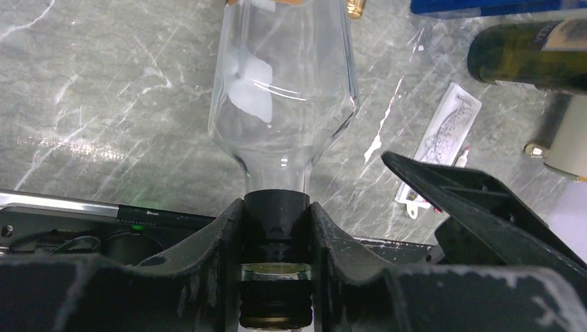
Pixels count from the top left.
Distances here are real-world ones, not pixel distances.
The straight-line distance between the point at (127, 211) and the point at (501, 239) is twenty-nine centimetres.
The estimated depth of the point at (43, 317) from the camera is three centimetres.
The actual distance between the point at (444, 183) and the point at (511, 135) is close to forty-two centimetres.
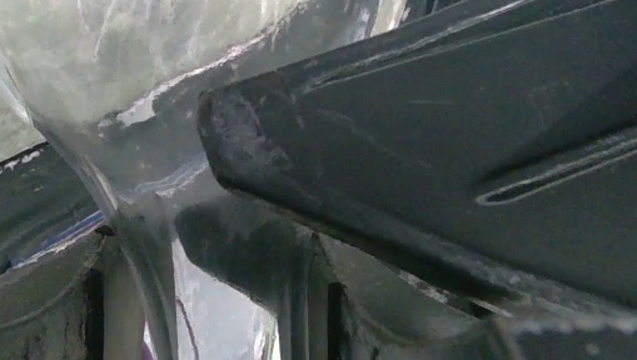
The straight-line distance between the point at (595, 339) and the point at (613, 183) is five centimetres.
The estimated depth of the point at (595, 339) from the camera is four centimetres.
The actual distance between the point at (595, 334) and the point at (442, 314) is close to four centimetres.
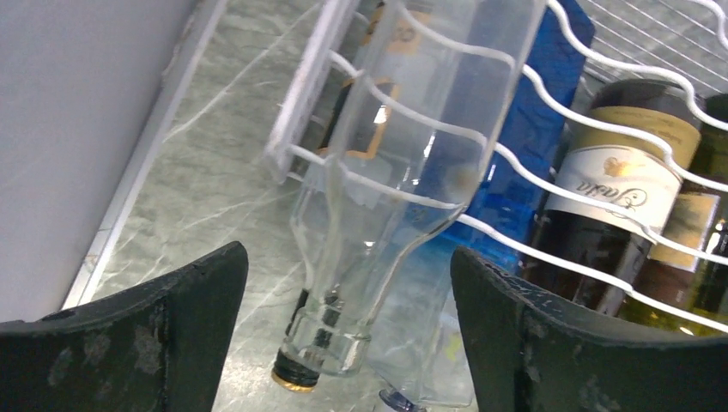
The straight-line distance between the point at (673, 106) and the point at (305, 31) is twenty-six centimetres.
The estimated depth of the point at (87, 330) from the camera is seven centimetres.
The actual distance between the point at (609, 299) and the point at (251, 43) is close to thirty-one centimetres.
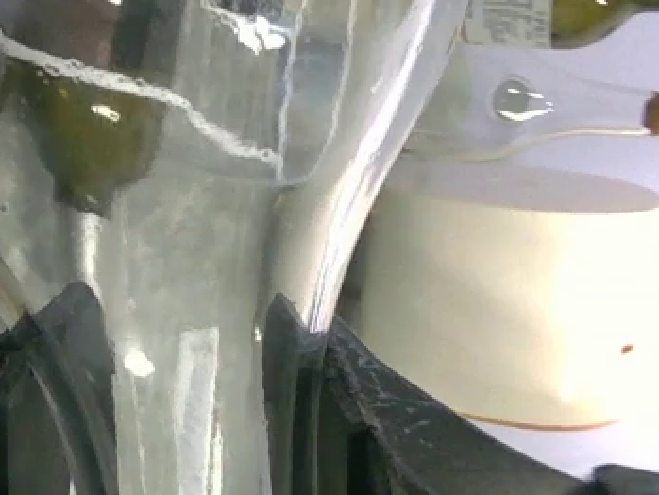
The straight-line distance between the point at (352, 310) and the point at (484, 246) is seventeen centimetres.
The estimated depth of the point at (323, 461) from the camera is nine centimetres.
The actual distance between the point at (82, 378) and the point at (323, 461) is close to four centimetres.
